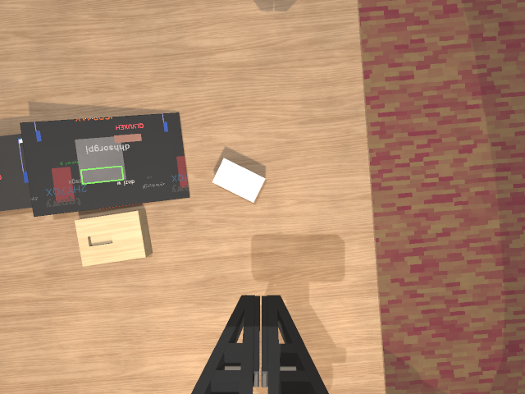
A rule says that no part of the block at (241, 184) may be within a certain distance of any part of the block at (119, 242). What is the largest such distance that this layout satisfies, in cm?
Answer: 8.8 centimeters
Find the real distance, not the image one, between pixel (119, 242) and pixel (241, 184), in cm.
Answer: 15.0 centimeters
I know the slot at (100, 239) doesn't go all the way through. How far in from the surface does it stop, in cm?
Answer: 0.6 centimeters
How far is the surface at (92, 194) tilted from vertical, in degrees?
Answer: 74 deg
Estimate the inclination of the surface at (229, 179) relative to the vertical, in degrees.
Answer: 90 deg
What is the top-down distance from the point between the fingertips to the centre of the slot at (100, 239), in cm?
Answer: 18.4 centimeters
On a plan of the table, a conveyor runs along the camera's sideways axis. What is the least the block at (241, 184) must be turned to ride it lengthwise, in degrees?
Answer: 26 deg
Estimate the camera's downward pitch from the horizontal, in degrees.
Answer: 87 deg
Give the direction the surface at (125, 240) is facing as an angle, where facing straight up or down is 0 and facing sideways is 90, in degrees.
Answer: 0 deg
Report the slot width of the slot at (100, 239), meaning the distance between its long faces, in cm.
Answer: 1.1 centimeters
